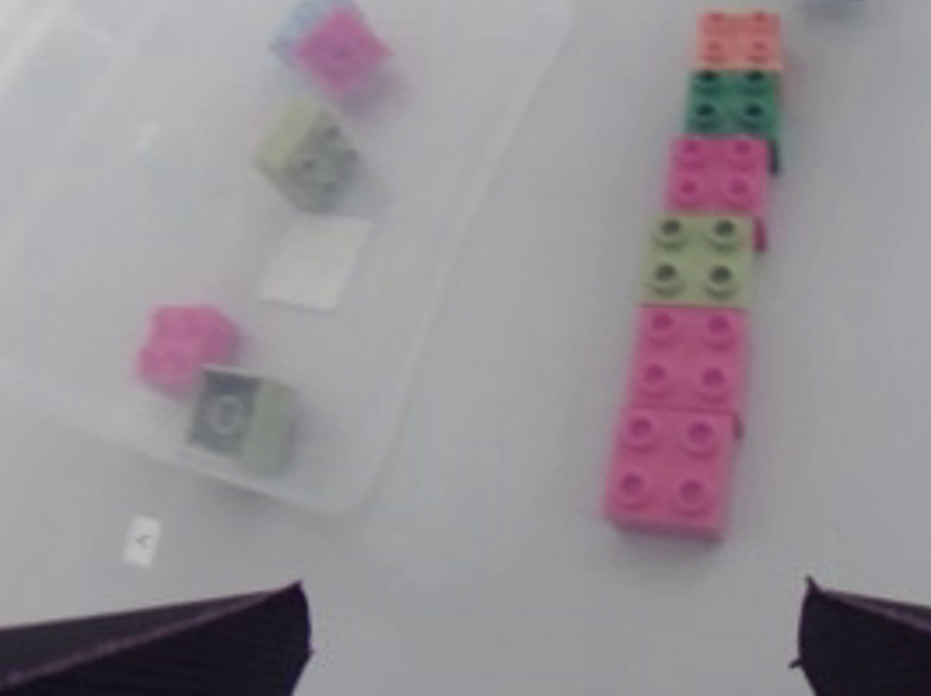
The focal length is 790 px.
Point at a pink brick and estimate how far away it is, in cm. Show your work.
Location: (666, 494)
Endpoints: (662, 533), (676, 412)
Size in the image = √((676 − 662)² + (533 − 412)²) = 122 px
Real size ≈ 3.3 cm
Distance = focal length × real size / size in the image = 790 × 3.3 / 122 = 21.4 cm
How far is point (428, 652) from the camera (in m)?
0.230
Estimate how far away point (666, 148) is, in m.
0.274
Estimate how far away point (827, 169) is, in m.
0.253
